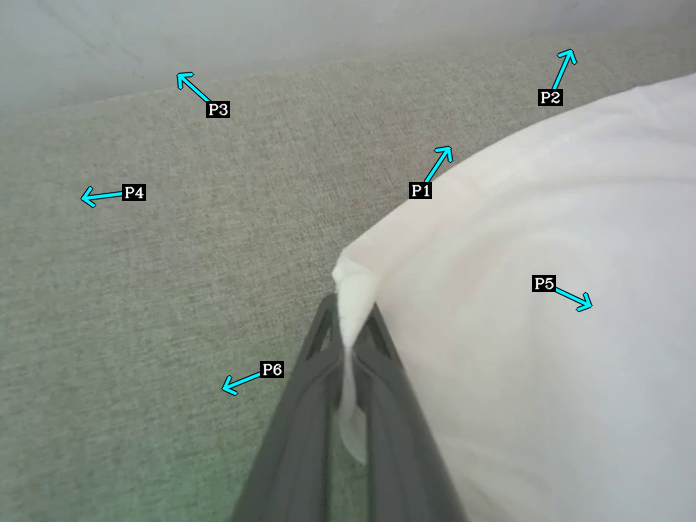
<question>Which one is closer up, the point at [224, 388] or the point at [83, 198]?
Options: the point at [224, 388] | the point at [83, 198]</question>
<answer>the point at [224, 388]</answer>
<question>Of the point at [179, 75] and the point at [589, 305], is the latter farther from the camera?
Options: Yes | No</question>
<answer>No</answer>
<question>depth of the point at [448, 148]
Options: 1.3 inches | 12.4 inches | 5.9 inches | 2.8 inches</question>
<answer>5.9 inches</answer>
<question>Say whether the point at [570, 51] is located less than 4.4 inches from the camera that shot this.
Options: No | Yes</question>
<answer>No</answer>
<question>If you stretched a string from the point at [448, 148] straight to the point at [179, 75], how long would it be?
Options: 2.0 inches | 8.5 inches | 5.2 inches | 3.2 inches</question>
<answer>8.5 inches</answer>
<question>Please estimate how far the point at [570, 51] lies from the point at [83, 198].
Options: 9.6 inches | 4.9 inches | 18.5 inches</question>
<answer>9.6 inches</answer>
